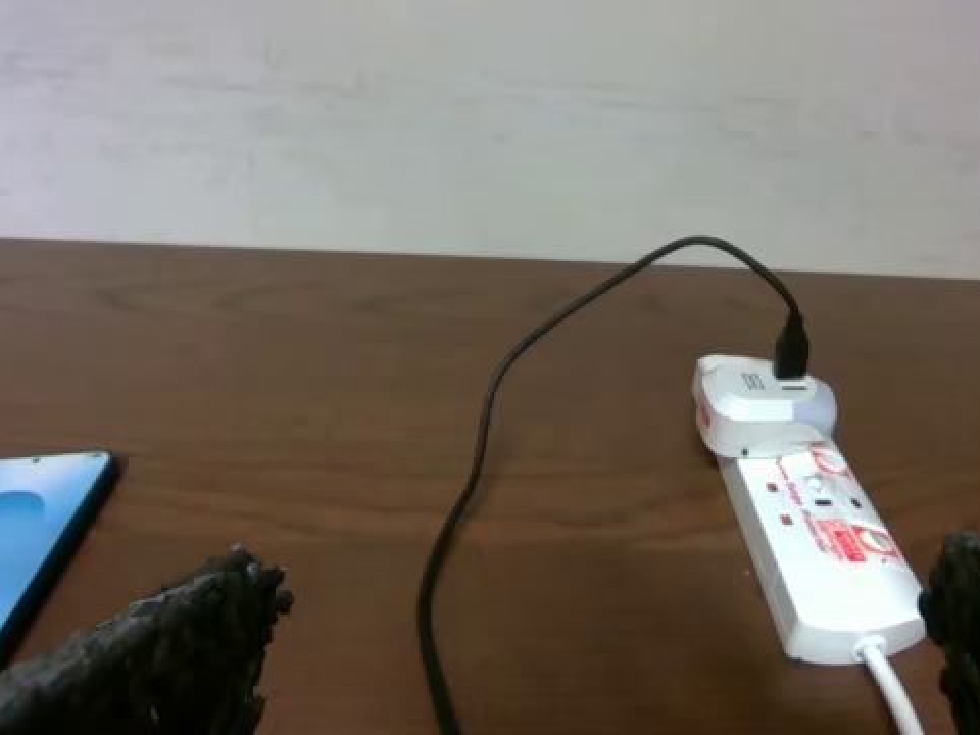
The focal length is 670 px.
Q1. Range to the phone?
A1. 31.0 centimetres.

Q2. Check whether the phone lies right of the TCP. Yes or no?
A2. No.

